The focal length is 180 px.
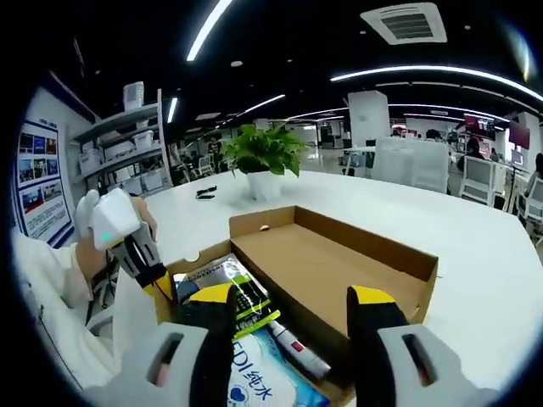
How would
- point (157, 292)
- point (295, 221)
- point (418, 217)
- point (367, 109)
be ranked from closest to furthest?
point (157, 292) < point (295, 221) < point (418, 217) < point (367, 109)

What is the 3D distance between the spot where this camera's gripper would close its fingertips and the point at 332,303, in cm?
6.5

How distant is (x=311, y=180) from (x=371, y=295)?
0.97 metres

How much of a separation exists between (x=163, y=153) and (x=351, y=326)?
2.34 m

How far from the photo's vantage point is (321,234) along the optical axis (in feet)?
1.09

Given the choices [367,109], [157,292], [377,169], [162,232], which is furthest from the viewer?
[367,109]

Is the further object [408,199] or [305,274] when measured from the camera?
[408,199]

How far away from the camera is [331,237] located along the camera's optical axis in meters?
0.32

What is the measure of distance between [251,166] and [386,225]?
52.9 centimetres

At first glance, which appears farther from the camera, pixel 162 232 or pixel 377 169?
pixel 377 169

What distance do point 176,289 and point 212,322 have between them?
0.705ft

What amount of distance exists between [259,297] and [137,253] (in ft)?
0.61

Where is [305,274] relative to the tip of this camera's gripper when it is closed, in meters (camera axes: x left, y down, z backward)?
(-0.014, 0.030, -0.087)

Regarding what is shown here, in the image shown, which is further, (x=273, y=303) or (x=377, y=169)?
(x=377, y=169)

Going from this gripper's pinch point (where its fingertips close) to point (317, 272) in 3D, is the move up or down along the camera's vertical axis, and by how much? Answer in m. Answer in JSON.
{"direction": "down", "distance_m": 0.030}

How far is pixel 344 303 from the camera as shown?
0.15 metres

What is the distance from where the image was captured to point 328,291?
179 millimetres

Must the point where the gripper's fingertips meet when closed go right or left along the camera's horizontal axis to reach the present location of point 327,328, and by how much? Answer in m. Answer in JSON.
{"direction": "right", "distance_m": 0.029}

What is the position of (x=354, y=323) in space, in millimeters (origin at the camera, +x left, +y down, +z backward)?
(-33, 56, -68)

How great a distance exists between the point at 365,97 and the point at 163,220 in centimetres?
530.8

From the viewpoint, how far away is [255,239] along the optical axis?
308 mm

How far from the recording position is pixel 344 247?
0.29 metres

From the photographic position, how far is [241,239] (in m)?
0.30

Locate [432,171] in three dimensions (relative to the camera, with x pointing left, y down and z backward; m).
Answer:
(-0.755, -0.180, -0.668)

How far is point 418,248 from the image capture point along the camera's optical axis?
328 millimetres

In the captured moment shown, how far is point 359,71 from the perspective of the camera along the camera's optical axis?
2640 millimetres

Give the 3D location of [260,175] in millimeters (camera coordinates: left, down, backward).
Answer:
(95, -128, -704)
